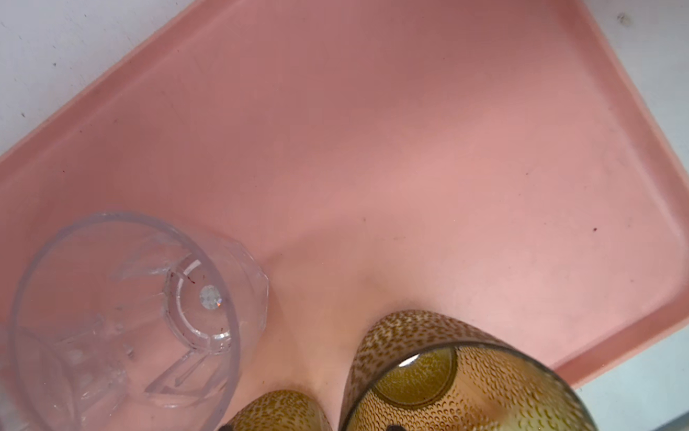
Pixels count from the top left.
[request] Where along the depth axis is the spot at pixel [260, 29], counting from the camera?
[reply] It's about 8.0 in away.
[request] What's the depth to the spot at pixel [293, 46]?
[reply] Its depth is about 8.0 in.
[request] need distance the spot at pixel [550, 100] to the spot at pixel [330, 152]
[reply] Around 4.6 in, point to point.
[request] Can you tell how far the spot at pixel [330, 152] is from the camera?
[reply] It's roughly 7.9 in from the lens.
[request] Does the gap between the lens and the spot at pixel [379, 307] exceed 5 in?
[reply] yes
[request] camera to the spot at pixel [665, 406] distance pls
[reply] Close to 7.8 in.
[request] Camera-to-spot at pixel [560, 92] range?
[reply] Somewhere near 8.0 in.
